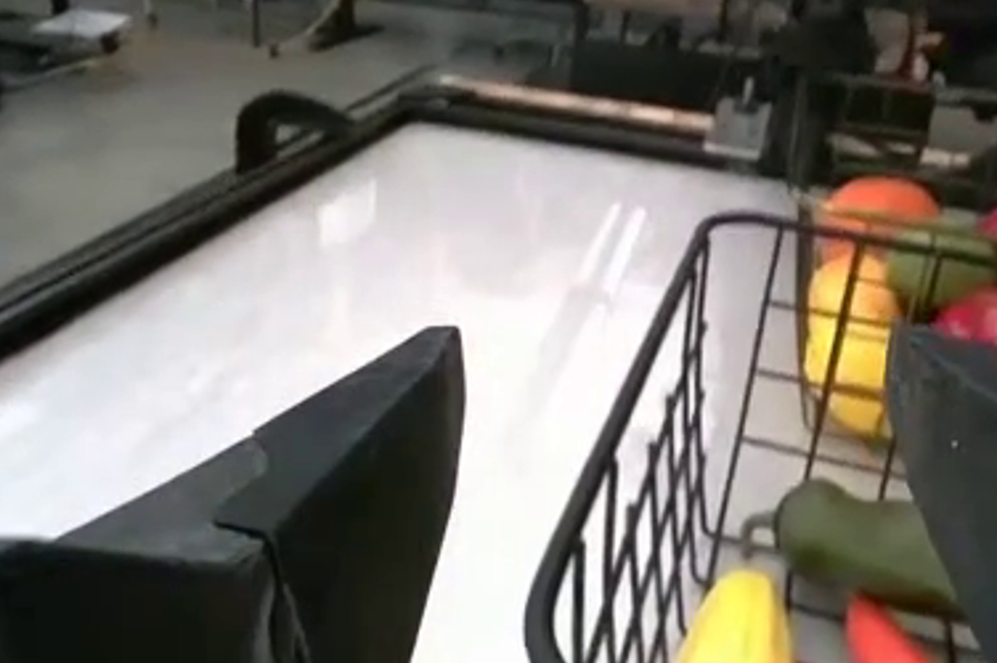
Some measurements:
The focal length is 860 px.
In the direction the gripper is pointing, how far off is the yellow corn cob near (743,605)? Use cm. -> 10.3
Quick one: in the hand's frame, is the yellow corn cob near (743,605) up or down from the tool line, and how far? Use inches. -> down 5.4
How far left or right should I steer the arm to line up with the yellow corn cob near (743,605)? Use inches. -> right 1.3
